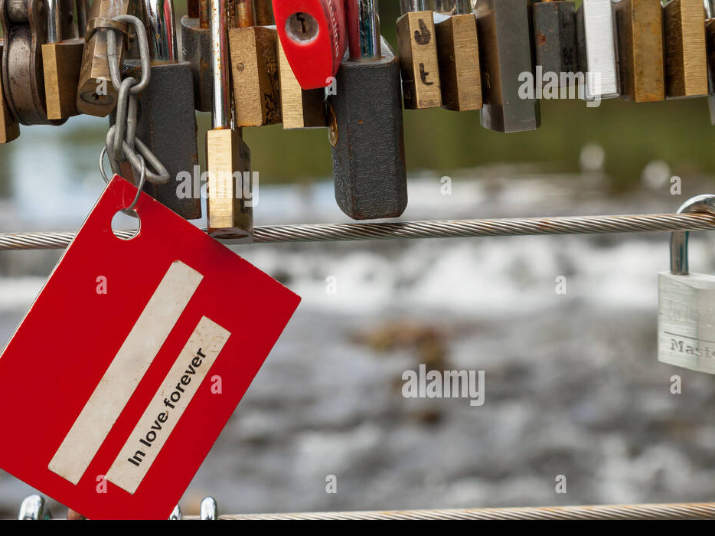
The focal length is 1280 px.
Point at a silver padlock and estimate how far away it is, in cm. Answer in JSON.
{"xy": [595, 22], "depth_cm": 39.8}
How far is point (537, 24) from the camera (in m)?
0.397
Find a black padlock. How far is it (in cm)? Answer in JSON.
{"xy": [366, 98], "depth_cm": 38.4}
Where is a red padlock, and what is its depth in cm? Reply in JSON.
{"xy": [310, 7], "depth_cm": 34.7}
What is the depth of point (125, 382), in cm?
37.7
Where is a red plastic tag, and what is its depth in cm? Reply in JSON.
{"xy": [128, 364], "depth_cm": 37.7}
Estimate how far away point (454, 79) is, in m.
0.396
